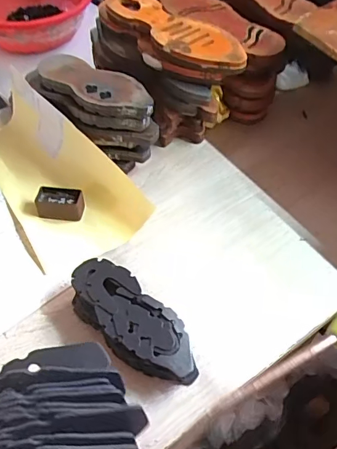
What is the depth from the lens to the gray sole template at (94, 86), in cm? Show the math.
Opposite edges: (36, 67), (153, 109)
True size across the line of sight ≈ 18.9 cm
Size in the image = √((153 − 36)² + (109 − 67)²) = 124 px
Focal length ≈ 450 px
Distance = focal length × true size / size in the image = 450 × 18.9 / 124 = 68.6 cm
